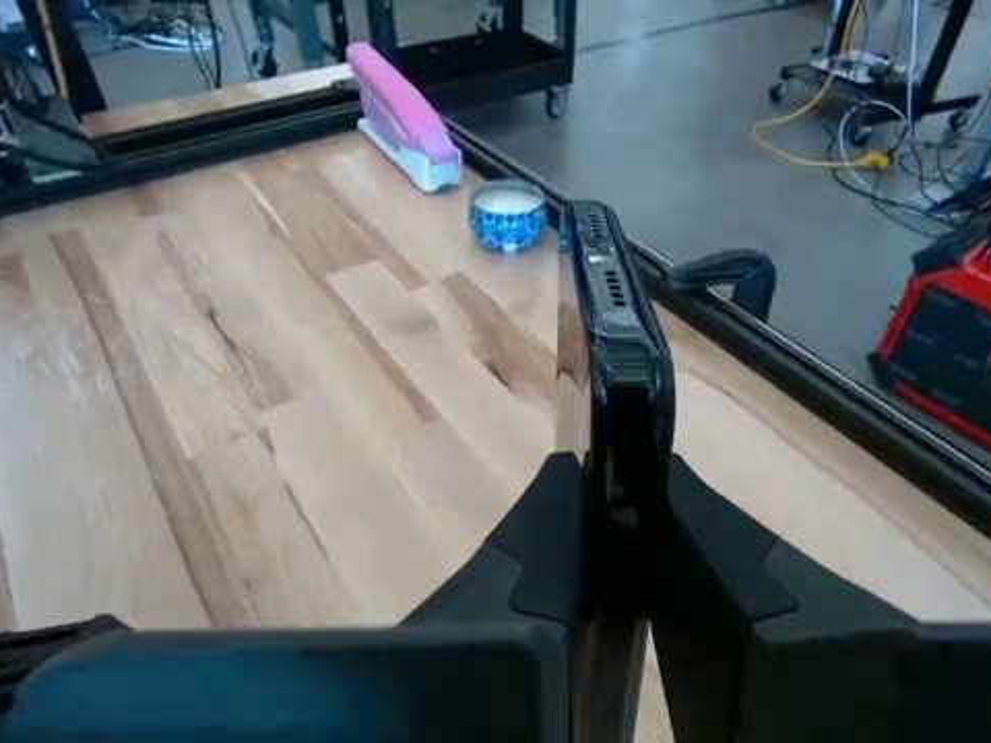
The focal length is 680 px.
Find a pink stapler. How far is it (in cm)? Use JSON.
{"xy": [403, 126], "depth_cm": 60.3}
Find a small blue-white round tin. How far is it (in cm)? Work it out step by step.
Pixel: (508, 203)
Endpoints: (469, 216), (544, 216)
Apparent size = 544 - 469 = 75 px
True size ≈ 5.9 cm
Distance from the camera = focal length * true size / apparent size = 680 * 5.9 / 75 = 53.5 cm
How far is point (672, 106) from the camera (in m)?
2.94
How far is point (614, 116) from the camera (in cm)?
284.7
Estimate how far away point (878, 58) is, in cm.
278.5
